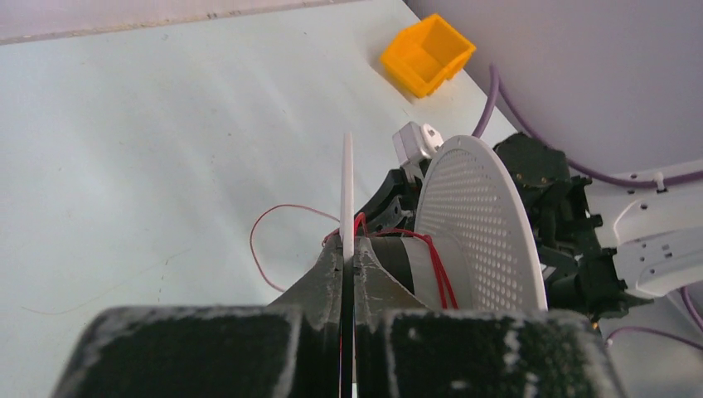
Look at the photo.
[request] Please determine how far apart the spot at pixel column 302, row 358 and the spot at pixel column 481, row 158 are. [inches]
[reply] 5.7 inches
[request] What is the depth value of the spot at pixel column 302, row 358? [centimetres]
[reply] 3.8 centimetres
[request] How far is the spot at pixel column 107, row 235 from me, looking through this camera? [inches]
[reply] 16.8 inches
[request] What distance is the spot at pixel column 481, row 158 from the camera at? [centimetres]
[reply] 16.2 centimetres
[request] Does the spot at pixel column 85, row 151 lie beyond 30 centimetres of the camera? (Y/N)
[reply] Y
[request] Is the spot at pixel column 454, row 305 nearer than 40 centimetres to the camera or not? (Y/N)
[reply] Y
